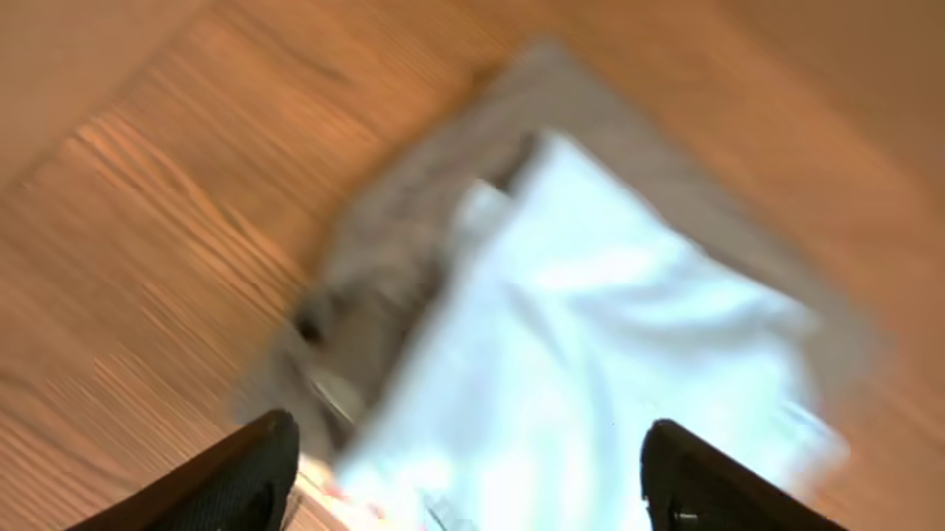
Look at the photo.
> Check whether the grey garment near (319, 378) lies right of the TCP.
no
